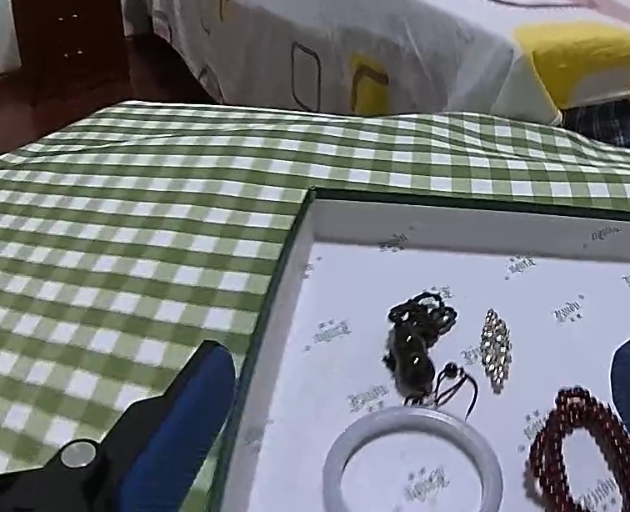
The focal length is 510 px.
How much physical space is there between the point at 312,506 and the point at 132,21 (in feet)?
7.705

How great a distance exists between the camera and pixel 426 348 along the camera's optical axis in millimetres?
223

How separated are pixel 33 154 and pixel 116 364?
0.305m

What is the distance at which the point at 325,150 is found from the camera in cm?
38.1

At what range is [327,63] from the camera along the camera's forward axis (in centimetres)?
70.6

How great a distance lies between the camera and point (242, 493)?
18.0 cm

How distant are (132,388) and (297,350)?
0.272 feet

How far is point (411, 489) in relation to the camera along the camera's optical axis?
0.186 metres

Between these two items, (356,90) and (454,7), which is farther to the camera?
(356,90)

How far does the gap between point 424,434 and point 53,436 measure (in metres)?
0.169

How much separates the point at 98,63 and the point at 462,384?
2.005 metres

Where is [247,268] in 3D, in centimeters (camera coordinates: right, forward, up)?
(-3.9, 29.4, -0.7)

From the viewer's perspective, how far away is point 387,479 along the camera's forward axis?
0.623 ft

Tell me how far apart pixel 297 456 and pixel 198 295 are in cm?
11.1

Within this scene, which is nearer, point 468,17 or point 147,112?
point 468,17

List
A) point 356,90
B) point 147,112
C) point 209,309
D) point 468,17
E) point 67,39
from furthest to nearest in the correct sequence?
point 67,39, point 356,90, point 147,112, point 468,17, point 209,309

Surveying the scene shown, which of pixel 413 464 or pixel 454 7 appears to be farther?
pixel 454 7

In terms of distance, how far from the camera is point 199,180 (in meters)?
0.361

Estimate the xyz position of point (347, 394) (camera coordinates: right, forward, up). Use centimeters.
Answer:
(1.3, 22.4, -6.2)

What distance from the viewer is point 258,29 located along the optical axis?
0.888m

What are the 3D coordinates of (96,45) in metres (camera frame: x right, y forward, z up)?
(-0.889, 1.756, 0.773)

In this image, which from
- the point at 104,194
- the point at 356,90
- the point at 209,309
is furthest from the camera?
the point at 356,90

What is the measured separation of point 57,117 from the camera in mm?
1657
